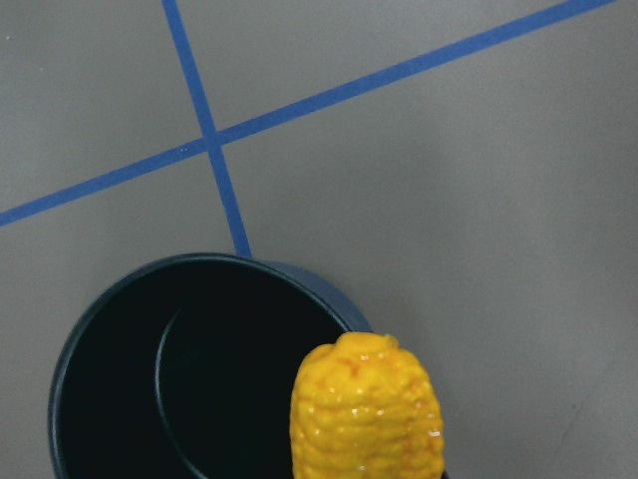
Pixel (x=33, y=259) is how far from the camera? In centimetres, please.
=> 33.9
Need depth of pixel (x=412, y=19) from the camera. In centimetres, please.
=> 28.9
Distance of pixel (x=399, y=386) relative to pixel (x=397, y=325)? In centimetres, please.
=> 15.5
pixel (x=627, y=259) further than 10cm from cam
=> yes
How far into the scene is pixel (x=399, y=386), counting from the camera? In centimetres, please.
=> 13.4
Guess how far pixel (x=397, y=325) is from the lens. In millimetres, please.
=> 286
